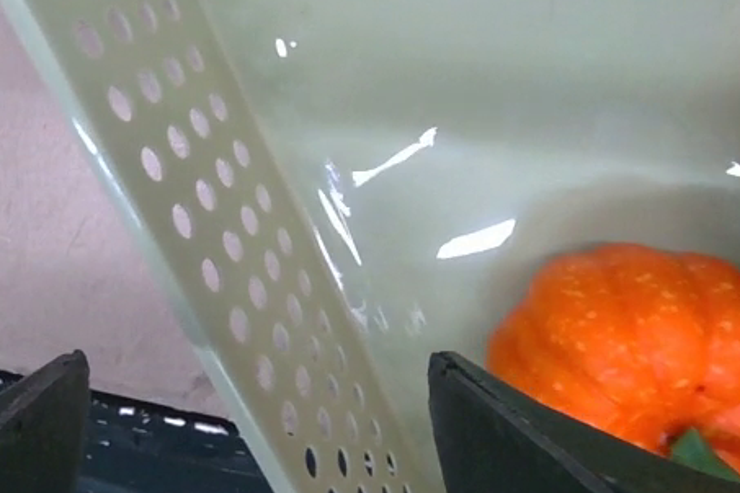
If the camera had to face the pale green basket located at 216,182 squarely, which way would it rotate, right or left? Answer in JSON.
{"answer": "left"}
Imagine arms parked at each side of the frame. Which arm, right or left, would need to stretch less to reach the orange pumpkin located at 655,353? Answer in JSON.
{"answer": "right"}
